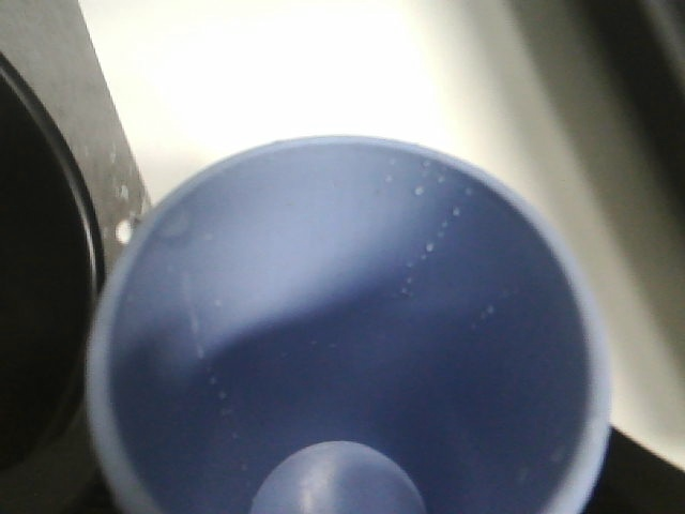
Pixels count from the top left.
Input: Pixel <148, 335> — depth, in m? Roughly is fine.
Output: About 0.10 metres
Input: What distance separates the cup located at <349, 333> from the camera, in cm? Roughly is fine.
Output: About 15 centimetres
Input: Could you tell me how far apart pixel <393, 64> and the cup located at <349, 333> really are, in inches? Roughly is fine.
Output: About 8 inches
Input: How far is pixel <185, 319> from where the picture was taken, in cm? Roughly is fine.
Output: About 11 centimetres
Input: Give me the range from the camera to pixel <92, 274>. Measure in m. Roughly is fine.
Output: About 0.14 metres
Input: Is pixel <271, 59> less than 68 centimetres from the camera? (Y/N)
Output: Y
